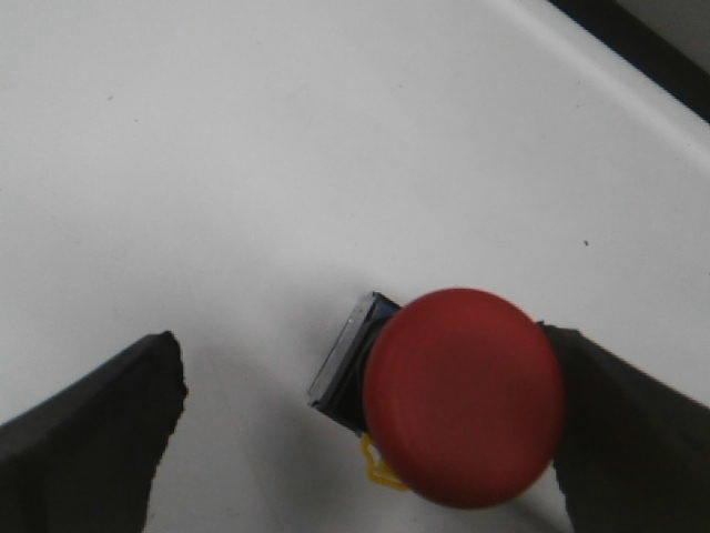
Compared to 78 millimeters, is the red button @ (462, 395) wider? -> No.
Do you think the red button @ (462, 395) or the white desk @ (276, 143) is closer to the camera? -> That would be the red button.
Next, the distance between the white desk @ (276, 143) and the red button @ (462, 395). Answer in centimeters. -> Roughly 11 centimeters in a straight line.
